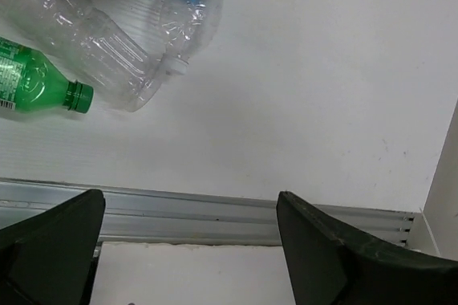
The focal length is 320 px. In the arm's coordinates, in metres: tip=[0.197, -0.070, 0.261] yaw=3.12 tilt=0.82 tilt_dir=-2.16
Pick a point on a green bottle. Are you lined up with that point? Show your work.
Green bottle: pixel (0, 72)
Spot straight below the gripper: (88, 135)
Gap right in the image ≈ -0.077 m
Gap up in the image ≈ 0.066 m
Image right, in the arm's axes = (cos(yaw), sin(yaw)) = (cos(3.12), sin(3.12)) = (-1.000, 0.022)
Image up, in the arm's axes = (-sin(yaw), cos(yaw)) = (-0.022, -1.000)
Move = gap right · image right + gap up · image up = -0.077 · (-1.000, 0.022) + 0.066 · (-0.022, -1.000) = (0.076, -0.068) m
New position = tip + move = (0.197, -0.070) + (0.076, -0.068) = (0.273, -0.138) m
Length of the move = √(0.076² + (-0.068)²) = 0.102 m
Lined up (within 0.02 m)? 0.102 ≥ 0.02, so no
